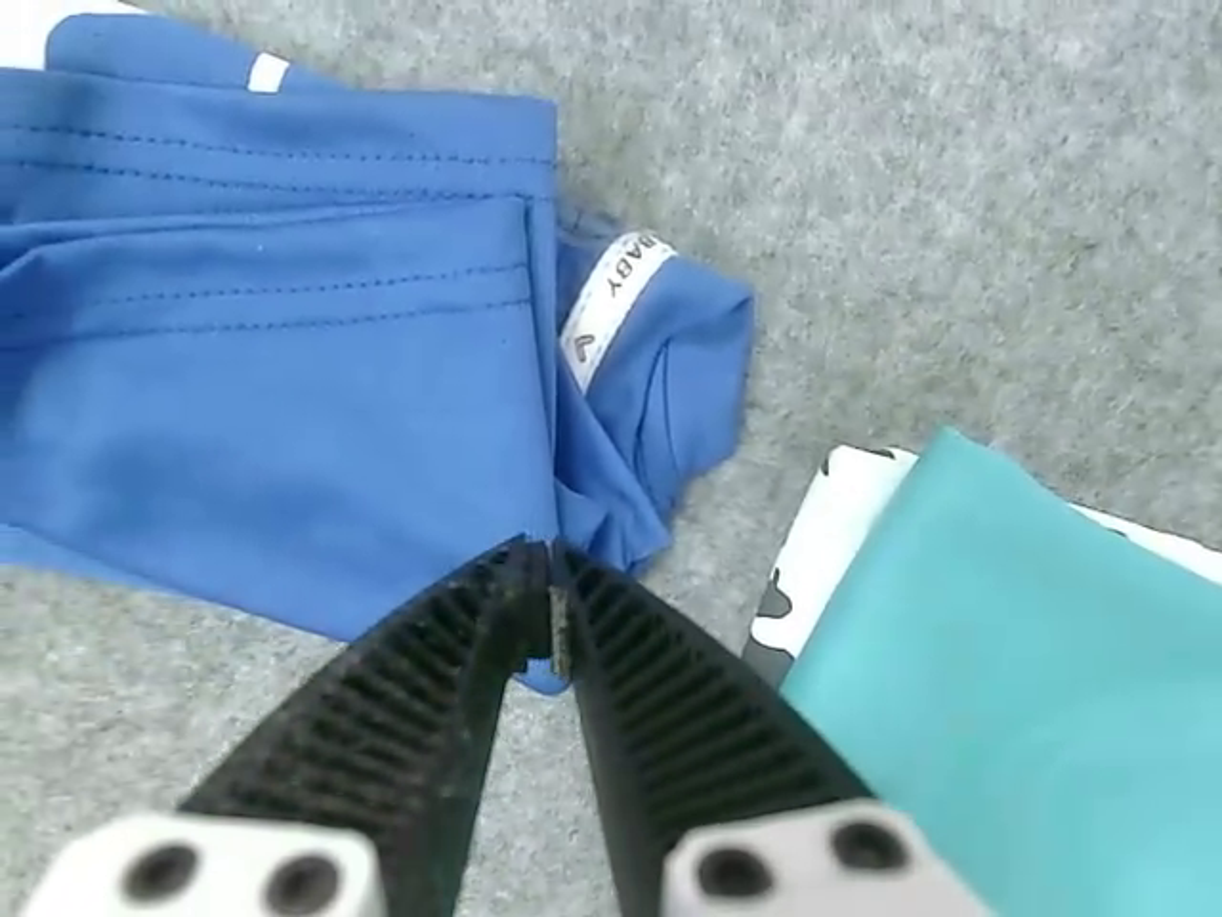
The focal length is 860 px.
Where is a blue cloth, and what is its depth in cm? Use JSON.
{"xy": [291, 392], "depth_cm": 16.4}
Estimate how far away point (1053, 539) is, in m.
0.169
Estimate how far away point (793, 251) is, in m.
0.181
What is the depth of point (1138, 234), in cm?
18.5
